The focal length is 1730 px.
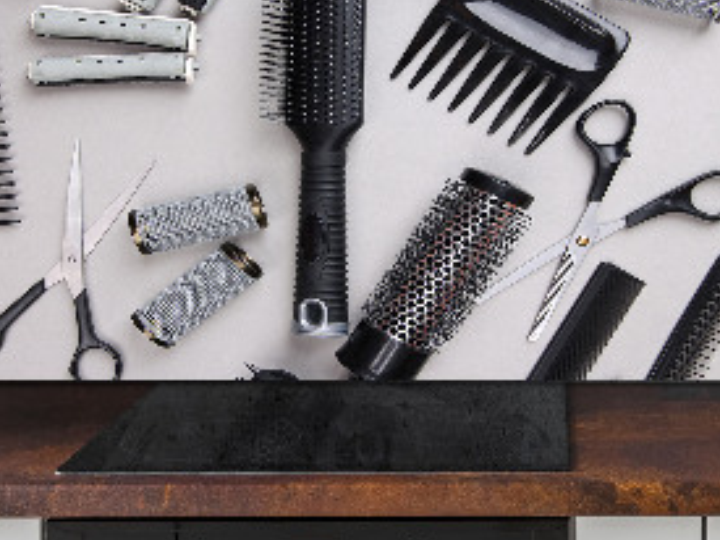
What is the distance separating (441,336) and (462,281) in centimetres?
8

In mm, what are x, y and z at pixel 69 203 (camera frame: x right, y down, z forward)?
(-381, -90, 2356)

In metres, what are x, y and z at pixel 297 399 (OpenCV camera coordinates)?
(-0.08, 0.16, 2.21)

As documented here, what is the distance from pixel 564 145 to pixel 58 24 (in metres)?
0.68

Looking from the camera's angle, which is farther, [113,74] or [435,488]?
[113,74]

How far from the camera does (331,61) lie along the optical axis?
2293 millimetres

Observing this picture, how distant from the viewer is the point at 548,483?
1.68 m

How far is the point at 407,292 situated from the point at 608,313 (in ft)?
0.88

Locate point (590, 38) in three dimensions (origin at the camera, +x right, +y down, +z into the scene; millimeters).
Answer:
(303, -305, 2248)

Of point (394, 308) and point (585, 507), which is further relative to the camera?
point (394, 308)

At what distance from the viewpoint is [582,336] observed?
2282mm

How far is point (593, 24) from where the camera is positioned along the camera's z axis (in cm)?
225

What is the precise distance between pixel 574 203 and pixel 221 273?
0.48m

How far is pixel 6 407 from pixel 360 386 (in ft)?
1.45

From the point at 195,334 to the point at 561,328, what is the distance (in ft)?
1.61

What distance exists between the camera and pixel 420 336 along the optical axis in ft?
7.59

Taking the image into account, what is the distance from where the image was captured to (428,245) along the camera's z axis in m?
2.30

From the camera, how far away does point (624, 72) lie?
2244 millimetres

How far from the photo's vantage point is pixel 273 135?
2.32 m

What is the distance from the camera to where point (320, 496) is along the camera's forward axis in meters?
1.70
